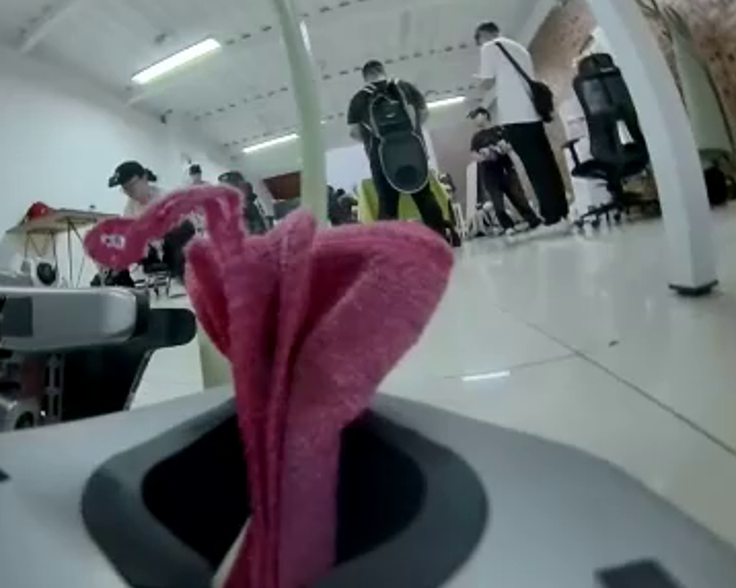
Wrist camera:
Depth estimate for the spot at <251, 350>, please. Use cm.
8.2

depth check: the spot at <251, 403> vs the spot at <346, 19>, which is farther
spot at <346, 19>

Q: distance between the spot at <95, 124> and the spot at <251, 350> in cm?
452.9

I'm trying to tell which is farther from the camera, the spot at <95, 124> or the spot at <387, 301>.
spot at <95, 124>

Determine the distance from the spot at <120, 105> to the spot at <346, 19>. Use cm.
332.5

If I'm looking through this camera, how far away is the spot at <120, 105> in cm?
284.9

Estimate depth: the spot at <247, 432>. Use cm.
8.6

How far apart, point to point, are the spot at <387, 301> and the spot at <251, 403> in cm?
4.9

